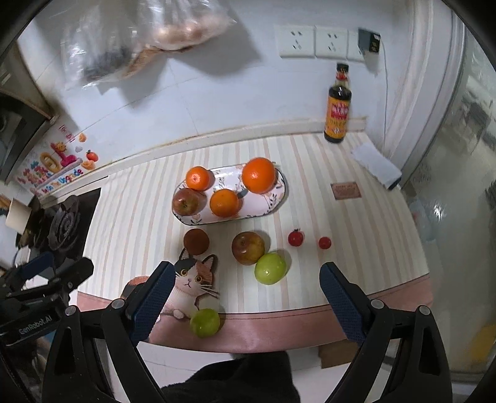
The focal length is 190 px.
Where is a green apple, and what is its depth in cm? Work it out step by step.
Position in the image: (270, 268)
Endpoints: (258, 281), (281, 257)
Span in pixels = √((281 - 258)² + (281 - 257)²) = 33 px
Actual span ≈ 5.9 cm
Depth = focal length × actual span / span in pixels = 190 × 5.9 / 33 = 34.0 cm
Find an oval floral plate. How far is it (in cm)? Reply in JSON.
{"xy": [276, 198], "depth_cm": 42.4}
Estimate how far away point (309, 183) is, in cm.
45.2
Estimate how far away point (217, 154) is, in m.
0.552
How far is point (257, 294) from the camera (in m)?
0.345
